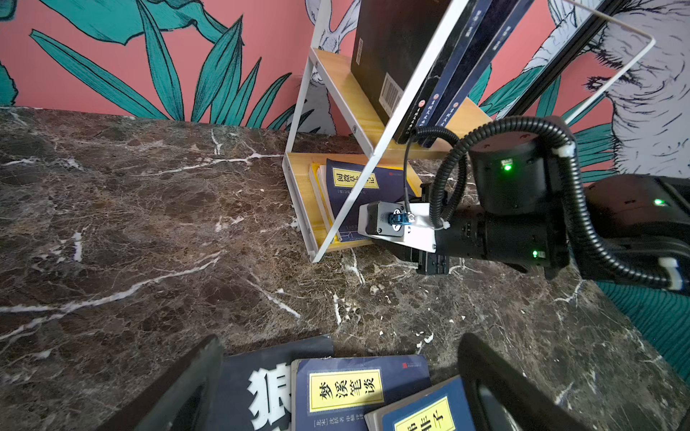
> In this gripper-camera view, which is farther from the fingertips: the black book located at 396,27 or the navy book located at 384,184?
The navy book.
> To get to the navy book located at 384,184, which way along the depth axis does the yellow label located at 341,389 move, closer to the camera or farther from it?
Farther.
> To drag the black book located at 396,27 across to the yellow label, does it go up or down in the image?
Down.
